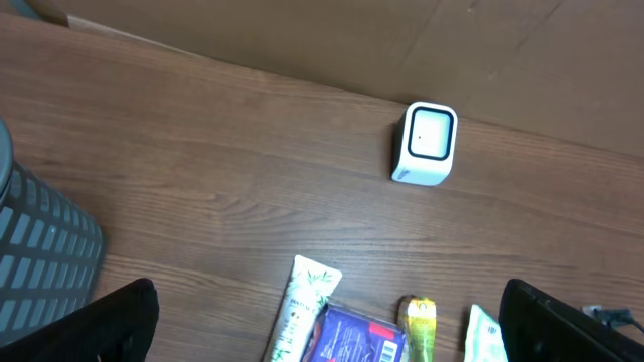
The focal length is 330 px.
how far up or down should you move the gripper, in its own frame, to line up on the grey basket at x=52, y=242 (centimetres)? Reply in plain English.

It's 13.4 cm down.

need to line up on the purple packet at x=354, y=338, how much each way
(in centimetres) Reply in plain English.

4.2 cm to the right and 31.1 cm down.

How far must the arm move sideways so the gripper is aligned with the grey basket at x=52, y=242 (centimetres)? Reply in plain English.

It's 28.2 cm to the left.

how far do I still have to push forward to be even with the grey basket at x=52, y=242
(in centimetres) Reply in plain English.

Looks like 20.3 cm.

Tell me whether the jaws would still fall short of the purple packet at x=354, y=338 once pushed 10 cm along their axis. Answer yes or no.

Yes.

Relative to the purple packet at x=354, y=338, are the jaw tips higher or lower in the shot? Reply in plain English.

The jaw tips are higher in the shot.

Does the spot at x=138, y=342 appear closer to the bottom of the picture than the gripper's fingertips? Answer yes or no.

Yes.

